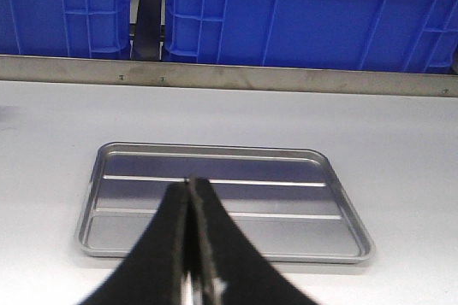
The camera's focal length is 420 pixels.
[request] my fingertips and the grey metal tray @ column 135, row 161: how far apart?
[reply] roughly 321 mm
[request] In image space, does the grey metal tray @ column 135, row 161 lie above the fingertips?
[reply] yes
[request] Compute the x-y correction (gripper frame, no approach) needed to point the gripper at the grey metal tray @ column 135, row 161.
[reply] 52 mm to the left, then 141 mm down
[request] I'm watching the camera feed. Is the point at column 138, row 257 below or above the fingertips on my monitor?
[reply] below
